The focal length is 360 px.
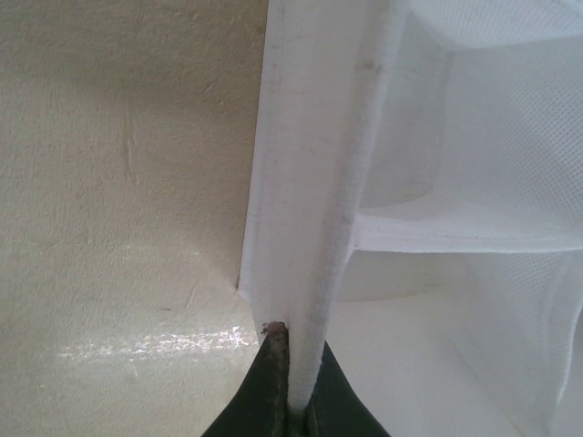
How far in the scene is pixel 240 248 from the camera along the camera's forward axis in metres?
0.15

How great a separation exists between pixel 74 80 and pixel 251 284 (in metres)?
0.10

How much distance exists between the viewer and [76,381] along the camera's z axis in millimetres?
143

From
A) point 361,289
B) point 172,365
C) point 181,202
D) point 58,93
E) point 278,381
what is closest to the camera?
point 278,381

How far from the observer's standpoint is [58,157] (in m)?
0.12

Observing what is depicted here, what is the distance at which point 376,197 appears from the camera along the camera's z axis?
0.17 meters

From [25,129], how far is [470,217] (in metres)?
0.19

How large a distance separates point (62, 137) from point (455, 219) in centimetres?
17.1

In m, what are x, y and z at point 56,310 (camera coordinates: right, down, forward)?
(-0.087, 0.035, 0.132)

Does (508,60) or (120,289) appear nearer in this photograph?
(120,289)

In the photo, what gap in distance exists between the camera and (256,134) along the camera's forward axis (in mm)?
139

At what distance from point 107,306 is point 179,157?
65 millimetres

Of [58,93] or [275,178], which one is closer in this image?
[58,93]

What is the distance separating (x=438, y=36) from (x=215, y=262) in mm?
138

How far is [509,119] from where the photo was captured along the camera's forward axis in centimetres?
16.5

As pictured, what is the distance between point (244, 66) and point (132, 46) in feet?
0.12

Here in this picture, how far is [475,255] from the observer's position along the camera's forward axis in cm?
19.1

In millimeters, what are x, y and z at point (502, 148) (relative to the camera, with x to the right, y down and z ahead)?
(103, -32, 169)

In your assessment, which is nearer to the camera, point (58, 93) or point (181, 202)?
point (58, 93)

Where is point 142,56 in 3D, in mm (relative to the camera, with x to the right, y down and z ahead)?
(-48, -53, 116)

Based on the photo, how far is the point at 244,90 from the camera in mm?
133

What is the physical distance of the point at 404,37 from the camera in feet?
0.49

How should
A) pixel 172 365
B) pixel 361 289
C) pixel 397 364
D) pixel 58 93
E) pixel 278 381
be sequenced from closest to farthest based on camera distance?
pixel 278 381 → pixel 58 93 → pixel 172 365 → pixel 361 289 → pixel 397 364
